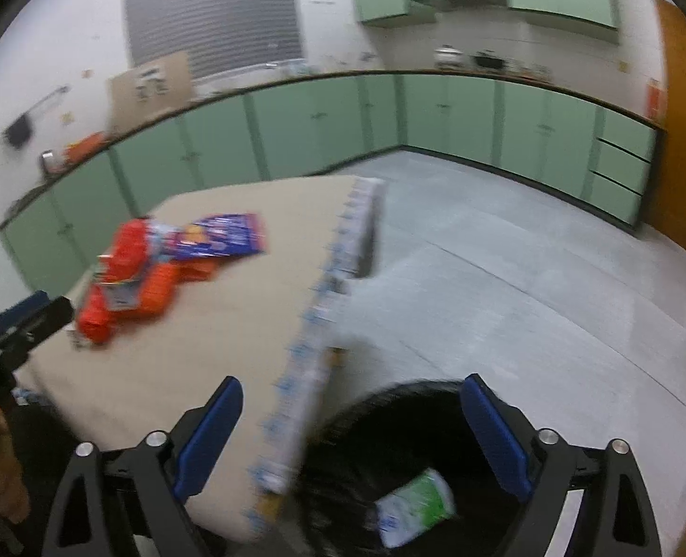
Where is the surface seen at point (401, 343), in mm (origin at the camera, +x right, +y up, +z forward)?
(174, -193, 832)

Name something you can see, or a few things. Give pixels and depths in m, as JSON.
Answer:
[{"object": "black trash bin", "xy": [352, 447], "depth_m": 0.398}]

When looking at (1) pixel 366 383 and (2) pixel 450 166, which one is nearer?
(1) pixel 366 383

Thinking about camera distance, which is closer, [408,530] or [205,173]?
[408,530]

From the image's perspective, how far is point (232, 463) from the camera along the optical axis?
16.3 centimetres

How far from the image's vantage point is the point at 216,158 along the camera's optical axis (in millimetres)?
1523

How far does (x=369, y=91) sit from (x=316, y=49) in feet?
2.320

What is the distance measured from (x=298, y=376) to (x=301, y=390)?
0.50 inches

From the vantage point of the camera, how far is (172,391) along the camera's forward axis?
0.213 meters

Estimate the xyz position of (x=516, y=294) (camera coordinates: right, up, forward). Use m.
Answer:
(0.629, -0.051, 0.919)

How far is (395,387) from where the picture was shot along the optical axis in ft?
1.347

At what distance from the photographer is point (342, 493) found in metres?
0.374

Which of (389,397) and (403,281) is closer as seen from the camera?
(389,397)

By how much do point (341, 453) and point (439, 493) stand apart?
0.216m

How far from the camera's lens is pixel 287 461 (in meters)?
0.166

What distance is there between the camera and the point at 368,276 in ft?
2.352

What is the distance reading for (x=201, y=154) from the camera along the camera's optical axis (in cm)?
145.3

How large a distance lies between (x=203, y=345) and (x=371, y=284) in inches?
33.18
